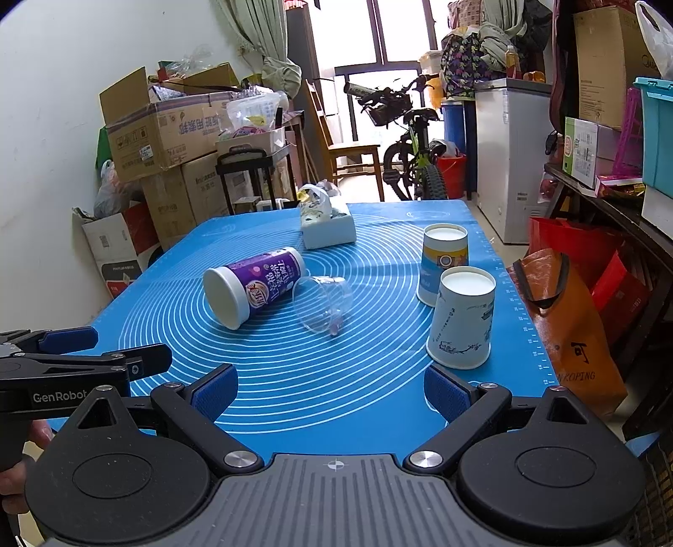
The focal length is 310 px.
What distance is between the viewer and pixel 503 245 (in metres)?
1.439

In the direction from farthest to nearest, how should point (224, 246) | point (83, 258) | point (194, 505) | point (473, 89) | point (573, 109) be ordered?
point (473, 89)
point (83, 258)
point (573, 109)
point (224, 246)
point (194, 505)

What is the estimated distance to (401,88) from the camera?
1279 millimetres

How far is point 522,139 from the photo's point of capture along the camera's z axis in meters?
1.106

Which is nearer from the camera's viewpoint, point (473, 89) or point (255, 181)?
point (255, 181)

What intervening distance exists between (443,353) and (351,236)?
30.7 cm

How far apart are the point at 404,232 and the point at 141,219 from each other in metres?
1.020

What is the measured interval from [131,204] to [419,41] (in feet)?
9.598

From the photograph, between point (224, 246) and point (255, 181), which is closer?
point (224, 246)

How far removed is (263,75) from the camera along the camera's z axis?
1554mm

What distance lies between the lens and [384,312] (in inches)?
14.51

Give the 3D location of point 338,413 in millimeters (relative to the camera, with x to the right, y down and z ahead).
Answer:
(0, 102, 257)

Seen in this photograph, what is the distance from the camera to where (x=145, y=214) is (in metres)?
1.042

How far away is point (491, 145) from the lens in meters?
1.435

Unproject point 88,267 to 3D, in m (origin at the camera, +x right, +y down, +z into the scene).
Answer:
(-1.150, -0.126, 1.109)

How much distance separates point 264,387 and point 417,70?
3.247 metres

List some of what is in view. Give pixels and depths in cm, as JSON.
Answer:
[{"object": "orange bag", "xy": [568, 319], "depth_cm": 55.3}, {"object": "tissue box", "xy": [327, 223], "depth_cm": 51.9}]

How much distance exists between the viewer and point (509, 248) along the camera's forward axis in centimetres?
139.8
